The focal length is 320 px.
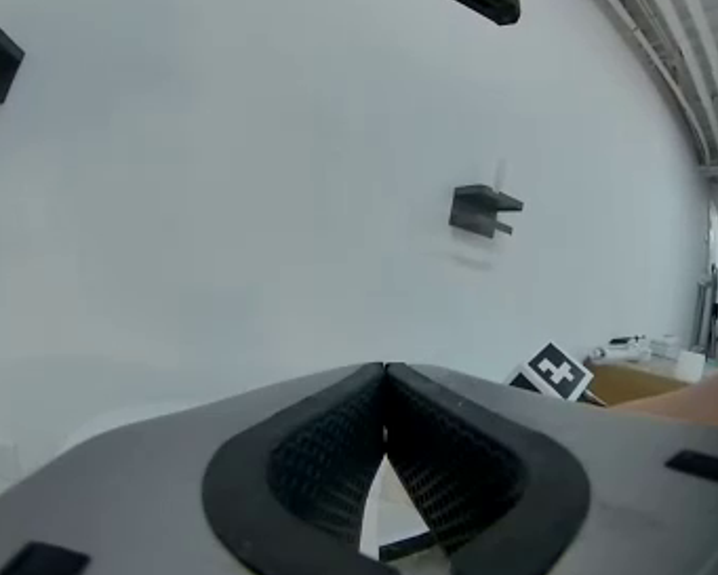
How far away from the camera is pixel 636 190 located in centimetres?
146.5

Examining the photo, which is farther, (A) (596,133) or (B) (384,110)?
(A) (596,133)

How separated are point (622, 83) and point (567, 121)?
938 millimetres

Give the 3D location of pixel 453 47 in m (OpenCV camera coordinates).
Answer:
(0.280, -0.698, 0.733)

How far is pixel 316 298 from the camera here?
0.689 m

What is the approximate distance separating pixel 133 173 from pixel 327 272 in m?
0.432

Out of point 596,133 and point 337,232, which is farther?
point 596,133

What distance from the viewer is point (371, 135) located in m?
0.677

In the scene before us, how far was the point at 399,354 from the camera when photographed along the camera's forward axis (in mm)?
810

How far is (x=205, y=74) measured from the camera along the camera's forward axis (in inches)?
19.74

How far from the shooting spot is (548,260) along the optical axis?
1.056 m

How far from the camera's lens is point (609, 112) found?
1221mm

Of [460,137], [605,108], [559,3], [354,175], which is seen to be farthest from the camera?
[605,108]

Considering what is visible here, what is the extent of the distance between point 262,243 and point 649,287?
2.443 meters

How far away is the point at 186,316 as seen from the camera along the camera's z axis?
1.912ft

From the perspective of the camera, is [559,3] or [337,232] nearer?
[337,232]

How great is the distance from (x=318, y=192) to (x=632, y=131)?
2.053 m

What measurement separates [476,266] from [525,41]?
2.966ft

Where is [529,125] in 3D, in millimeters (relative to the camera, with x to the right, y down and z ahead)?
(606, -550, 921)

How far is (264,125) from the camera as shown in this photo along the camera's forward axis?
1.879 ft

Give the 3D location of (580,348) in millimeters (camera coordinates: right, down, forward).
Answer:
(981, 317, 1273)

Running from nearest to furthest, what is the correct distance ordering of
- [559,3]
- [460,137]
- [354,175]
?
[354,175]
[460,137]
[559,3]

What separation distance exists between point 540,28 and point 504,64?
40.0cm
